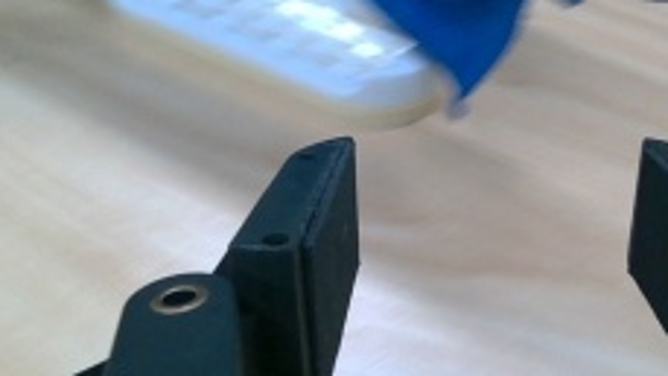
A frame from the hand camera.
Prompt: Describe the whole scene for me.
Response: Two dark gripper fingers reach over a pale surface that looks like light wood. Beyond them, at the top, are a blurry, shiny white object with rounded corners and something bright blue with a pointed end. Nothing is held between the fingers.

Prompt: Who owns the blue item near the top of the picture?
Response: I can't tell from the photo who owns it.

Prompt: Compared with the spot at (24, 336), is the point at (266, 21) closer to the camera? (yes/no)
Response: no

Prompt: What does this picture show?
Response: It shows a dark, open gripper above a light wood-like surface, with a blurry white object and a blue item at the top.

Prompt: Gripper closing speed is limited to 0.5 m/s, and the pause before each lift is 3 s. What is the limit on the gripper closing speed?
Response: 0.5 m/s

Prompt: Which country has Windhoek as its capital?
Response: Namibia

